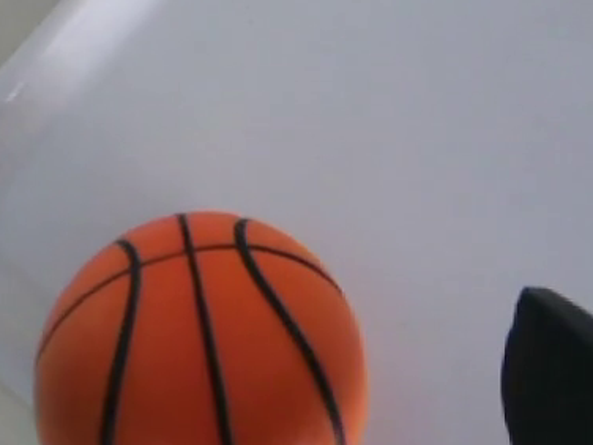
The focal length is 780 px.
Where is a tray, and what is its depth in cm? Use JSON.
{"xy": [497, 43], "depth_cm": 18.8}
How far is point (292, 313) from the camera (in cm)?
12.2
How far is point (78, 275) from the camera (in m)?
0.14
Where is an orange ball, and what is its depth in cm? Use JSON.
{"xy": [201, 377], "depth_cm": 11.5}
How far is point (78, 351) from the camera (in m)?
0.12
